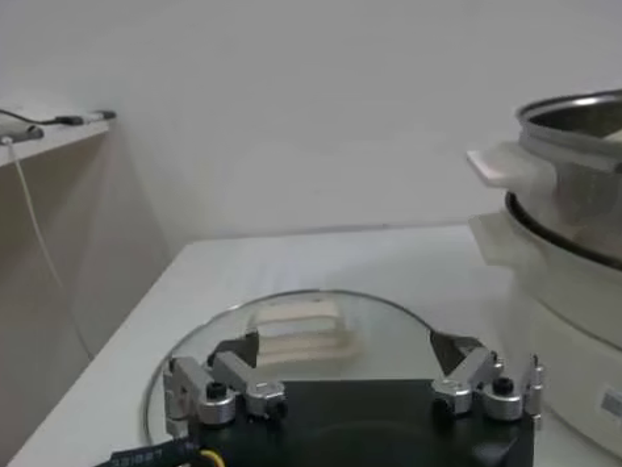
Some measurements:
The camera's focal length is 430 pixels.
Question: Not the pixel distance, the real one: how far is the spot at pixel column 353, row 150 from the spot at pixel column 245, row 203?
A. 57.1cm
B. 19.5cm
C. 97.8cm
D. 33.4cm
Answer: B

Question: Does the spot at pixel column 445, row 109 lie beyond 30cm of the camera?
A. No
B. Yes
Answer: B

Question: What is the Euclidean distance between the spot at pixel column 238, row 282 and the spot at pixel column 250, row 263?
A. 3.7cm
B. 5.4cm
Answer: B

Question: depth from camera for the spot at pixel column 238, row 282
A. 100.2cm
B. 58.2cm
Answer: B

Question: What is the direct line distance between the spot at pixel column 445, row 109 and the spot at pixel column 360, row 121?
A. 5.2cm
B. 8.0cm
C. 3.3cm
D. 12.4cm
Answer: D

